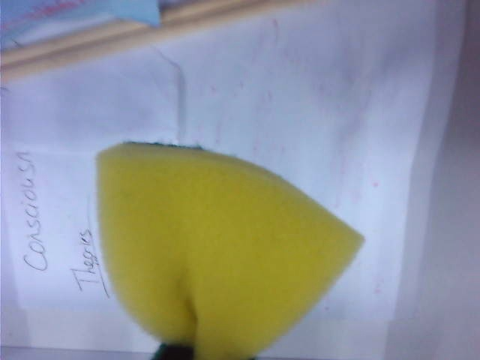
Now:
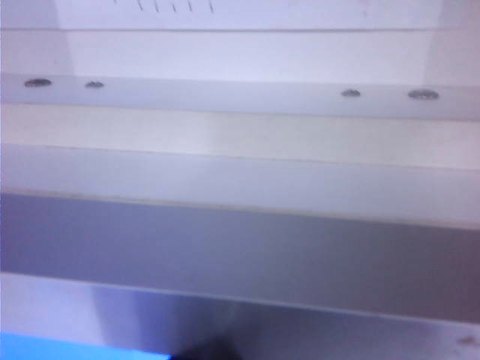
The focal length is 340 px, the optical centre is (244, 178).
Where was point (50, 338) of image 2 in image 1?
out of view
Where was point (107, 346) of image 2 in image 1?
out of view
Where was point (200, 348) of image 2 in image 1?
on the gripper
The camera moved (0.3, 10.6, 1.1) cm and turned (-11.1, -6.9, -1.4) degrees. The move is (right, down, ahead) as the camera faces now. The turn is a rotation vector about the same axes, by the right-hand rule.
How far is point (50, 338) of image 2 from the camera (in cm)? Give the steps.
In image 1: out of view, so can't triangulate
Depth by eye ≈ 8.0 cm
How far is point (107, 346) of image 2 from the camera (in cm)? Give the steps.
In image 1: out of view, so can't triangulate
Depth by eye ≈ 8.0 cm
